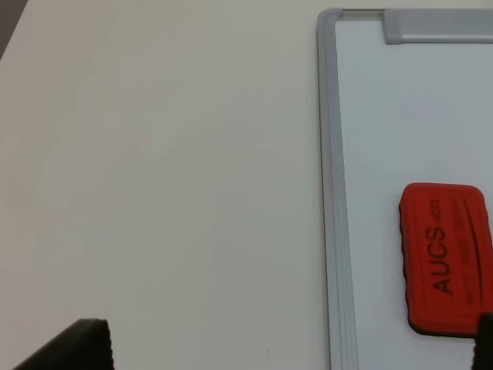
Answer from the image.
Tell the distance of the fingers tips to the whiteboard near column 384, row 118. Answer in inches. 15.1 inches
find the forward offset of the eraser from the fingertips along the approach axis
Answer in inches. 8.7 inches
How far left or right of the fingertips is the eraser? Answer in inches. Right: 4.4 inches
